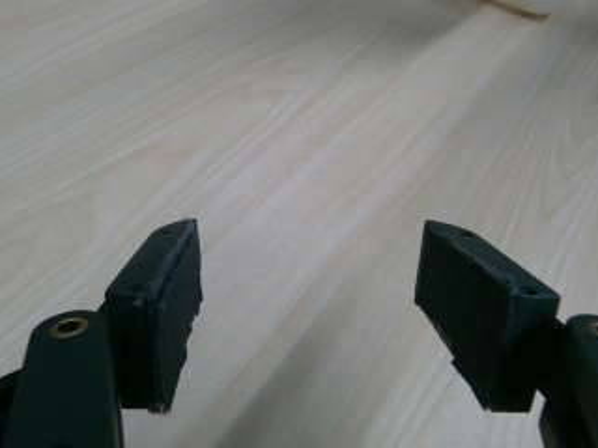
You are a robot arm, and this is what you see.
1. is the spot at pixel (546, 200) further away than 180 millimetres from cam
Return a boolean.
True
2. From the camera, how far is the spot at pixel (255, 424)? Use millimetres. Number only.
140
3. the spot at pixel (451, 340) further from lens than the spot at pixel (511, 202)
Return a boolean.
False
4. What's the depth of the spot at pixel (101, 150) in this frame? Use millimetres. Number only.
204
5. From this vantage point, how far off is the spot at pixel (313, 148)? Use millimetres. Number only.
229
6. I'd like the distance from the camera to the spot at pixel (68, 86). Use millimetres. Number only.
230
